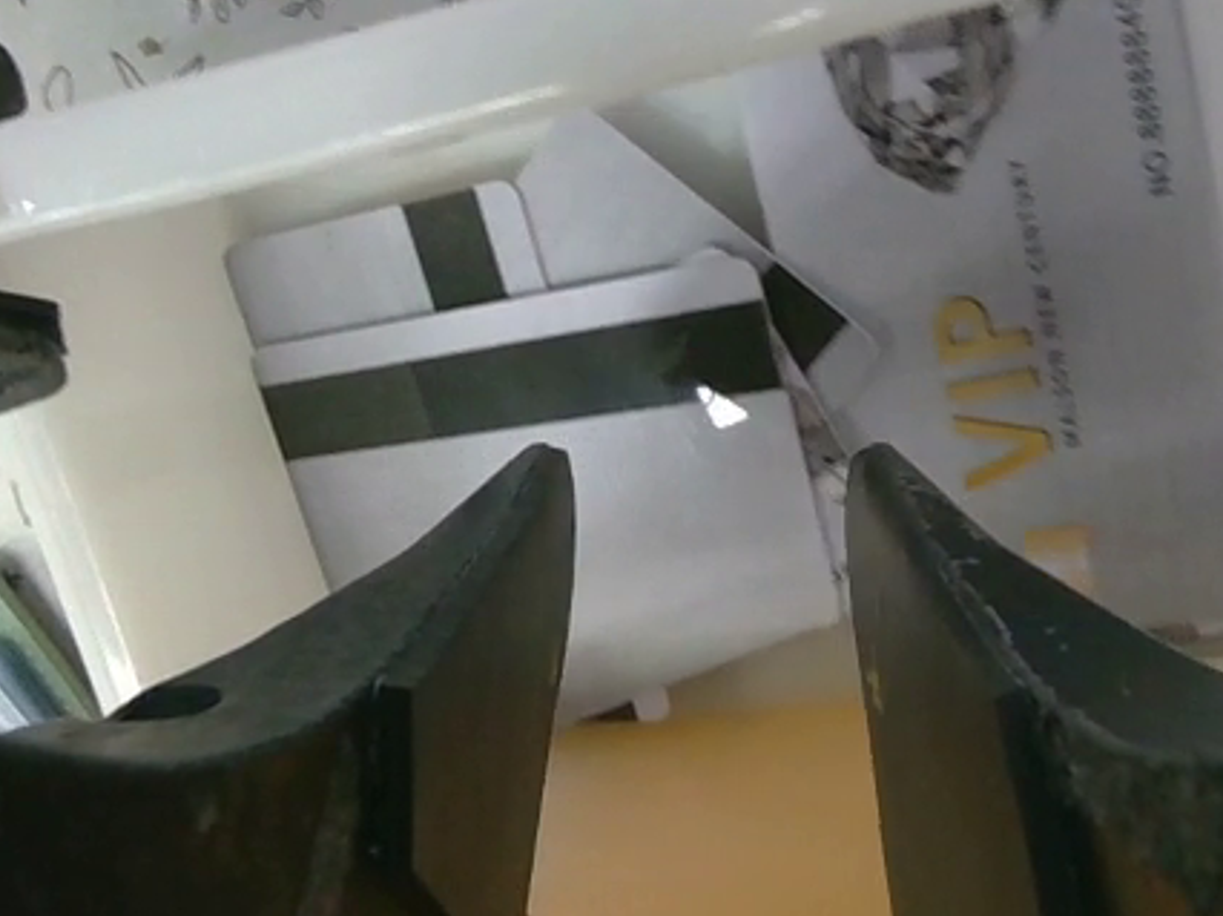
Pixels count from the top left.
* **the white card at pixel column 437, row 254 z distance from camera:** 18 centimeters
